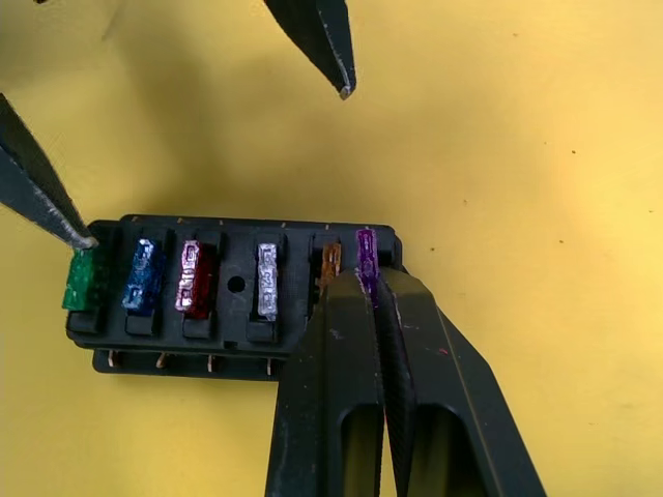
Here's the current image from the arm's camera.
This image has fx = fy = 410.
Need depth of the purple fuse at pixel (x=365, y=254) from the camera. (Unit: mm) 101mm
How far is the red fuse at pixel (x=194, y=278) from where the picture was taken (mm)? 102mm
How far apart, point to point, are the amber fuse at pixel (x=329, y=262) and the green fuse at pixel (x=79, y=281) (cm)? 6.4cm
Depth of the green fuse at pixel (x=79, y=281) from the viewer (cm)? 10.2cm
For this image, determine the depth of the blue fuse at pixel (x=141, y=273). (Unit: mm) 103mm
